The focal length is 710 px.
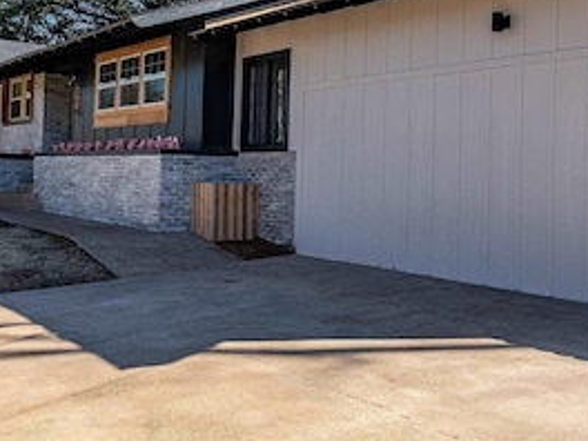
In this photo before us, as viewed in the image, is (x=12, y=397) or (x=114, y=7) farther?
(x=114, y=7)

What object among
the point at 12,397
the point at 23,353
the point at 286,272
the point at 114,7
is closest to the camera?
the point at 12,397

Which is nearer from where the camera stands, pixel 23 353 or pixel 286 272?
pixel 23 353

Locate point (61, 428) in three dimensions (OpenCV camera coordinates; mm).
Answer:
(-1028, 948, 3624)

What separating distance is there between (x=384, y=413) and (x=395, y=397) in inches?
9.7

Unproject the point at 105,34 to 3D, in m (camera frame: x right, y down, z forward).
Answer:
(-2.89, -2.99, 11.91)

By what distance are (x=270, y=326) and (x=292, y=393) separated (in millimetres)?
1647

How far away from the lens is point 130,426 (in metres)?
3.60

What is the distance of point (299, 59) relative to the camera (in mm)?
9781

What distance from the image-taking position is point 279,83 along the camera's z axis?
1041cm

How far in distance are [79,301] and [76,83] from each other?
32.2 feet

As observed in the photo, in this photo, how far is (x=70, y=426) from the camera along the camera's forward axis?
3.65 m

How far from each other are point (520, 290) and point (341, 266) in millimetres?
2499

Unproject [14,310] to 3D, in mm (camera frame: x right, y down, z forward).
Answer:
(-2246, 726, 6562)

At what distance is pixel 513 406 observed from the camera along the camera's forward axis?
3.57 metres

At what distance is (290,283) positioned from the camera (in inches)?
294

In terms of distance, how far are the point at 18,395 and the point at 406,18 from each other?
5739 millimetres

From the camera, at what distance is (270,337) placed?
528cm

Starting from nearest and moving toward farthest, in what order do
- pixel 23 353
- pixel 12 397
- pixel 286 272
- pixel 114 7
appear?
1. pixel 12 397
2. pixel 23 353
3. pixel 286 272
4. pixel 114 7

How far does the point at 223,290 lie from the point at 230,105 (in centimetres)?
469

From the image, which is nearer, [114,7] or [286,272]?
[286,272]

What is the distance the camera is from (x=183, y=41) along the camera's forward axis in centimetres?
1147

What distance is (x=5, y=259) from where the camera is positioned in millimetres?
8874
